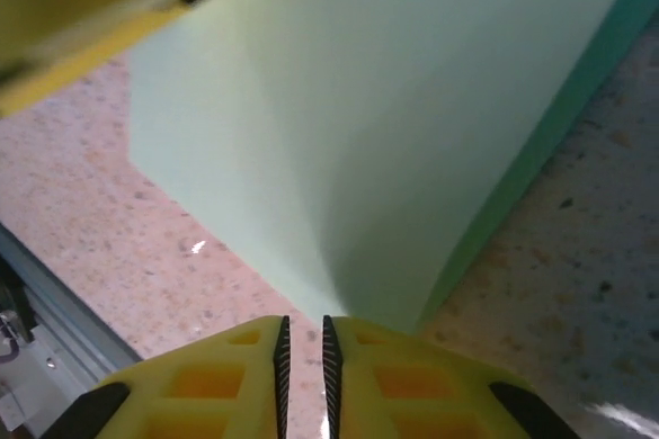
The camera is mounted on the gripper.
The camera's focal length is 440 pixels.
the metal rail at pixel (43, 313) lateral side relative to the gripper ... Left
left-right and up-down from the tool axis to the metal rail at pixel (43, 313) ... Left 7 inches, down 6 inches
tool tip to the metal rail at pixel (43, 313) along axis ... 7 inches
